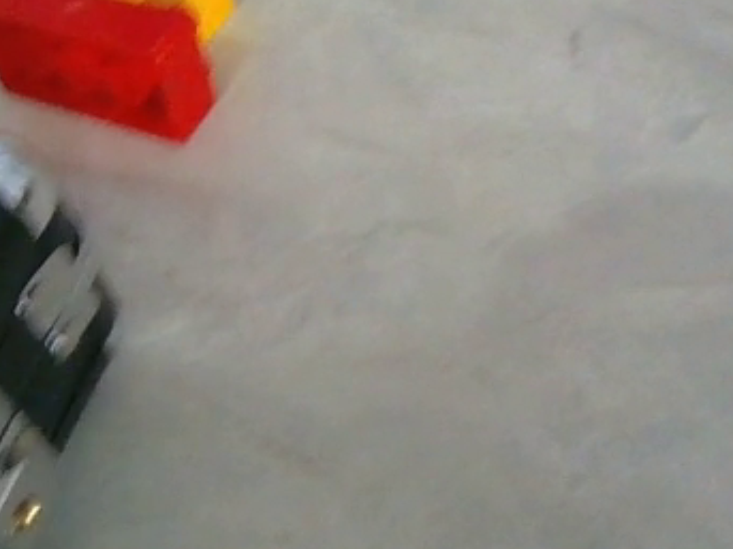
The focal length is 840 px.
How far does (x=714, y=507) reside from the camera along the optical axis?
161 mm

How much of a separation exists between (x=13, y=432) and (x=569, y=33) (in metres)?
0.179

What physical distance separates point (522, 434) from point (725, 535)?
0.130 ft

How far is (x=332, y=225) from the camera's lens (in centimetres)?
20.4

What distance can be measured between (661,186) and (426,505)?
9.6 cm

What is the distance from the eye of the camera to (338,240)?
0.662ft

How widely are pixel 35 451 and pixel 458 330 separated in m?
0.088

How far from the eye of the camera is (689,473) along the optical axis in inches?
6.49

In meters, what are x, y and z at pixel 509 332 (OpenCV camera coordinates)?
(0.031, 0.012, 0.184)

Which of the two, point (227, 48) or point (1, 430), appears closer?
point (1, 430)

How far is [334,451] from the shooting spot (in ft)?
0.564

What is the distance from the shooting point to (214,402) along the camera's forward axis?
180 millimetres

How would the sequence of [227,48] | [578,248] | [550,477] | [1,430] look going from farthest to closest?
[227,48] → [578,248] → [550,477] → [1,430]

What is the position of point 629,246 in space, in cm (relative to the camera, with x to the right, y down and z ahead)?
(6.0, -0.7, 19.5)

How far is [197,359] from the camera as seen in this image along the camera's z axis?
0.610 ft

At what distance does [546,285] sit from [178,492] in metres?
0.090

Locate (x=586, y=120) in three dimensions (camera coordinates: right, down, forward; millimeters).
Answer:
(57, -40, 217)

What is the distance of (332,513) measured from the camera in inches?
6.51

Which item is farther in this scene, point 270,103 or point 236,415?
point 270,103

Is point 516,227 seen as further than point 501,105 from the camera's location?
No

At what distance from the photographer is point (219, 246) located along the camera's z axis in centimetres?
20.3

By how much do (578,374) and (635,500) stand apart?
27 mm

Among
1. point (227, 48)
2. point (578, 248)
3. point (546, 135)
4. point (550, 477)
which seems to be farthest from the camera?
point (227, 48)
